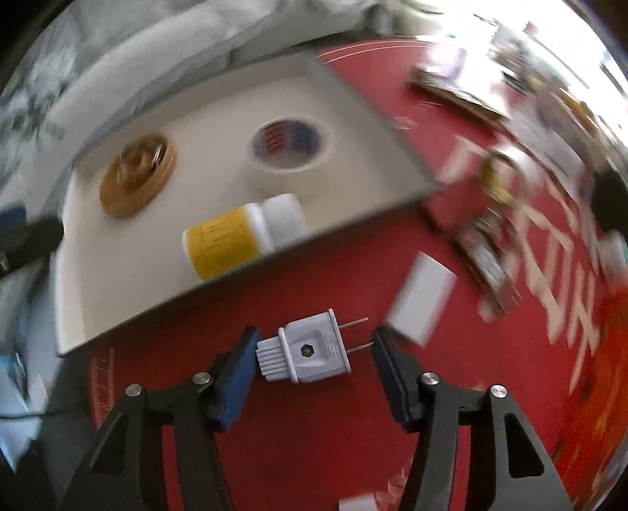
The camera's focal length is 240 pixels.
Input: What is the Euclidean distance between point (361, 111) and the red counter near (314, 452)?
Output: About 24 centimeters.
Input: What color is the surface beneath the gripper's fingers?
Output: The surface is red with some pale markings.
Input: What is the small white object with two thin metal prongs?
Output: An electrical plug
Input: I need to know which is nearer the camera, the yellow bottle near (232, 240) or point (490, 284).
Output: The yellow bottle near (232, 240).
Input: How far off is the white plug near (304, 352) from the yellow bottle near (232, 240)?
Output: About 6 centimeters.
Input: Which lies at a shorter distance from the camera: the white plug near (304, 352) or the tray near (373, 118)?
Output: The white plug.
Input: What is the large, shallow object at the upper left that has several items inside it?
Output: A white tray
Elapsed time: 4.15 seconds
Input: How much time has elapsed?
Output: 4.15 seconds have elapsed.
